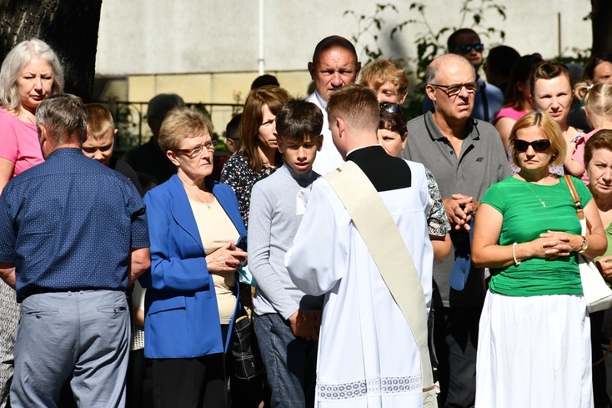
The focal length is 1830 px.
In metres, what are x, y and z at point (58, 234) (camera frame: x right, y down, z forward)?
(-1.17, 0.14, 8.66)

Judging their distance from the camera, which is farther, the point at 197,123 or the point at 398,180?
the point at 197,123

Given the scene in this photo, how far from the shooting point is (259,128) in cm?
1076

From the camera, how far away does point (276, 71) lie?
92.5 ft

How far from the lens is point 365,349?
8.02 meters

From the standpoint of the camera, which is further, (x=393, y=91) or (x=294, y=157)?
(x=393, y=91)

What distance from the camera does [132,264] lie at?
30.2ft

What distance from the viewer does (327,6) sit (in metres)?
27.1

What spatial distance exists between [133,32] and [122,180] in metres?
20.2

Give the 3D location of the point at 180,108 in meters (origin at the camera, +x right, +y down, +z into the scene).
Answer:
(-0.73, -0.56, 10.64)

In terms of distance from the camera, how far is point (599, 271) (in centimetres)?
1097

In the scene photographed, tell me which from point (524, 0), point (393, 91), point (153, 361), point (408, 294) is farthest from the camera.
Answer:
point (524, 0)

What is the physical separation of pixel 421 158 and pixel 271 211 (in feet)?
5.90

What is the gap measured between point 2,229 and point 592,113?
5.24 meters

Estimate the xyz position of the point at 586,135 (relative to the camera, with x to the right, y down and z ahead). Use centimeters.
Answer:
(191, -47, 1245)

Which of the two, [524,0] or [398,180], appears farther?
[524,0]

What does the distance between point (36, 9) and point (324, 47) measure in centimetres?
192

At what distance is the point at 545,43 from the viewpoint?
26.9 metres

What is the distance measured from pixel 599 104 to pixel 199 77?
54.9 ft

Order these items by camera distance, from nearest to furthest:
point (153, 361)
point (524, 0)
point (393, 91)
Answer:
point (153, 361), point (393, 91), point (524, 0)

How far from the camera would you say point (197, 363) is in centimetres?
973

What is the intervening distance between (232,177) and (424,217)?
261 cm

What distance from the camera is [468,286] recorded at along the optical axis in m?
10.9
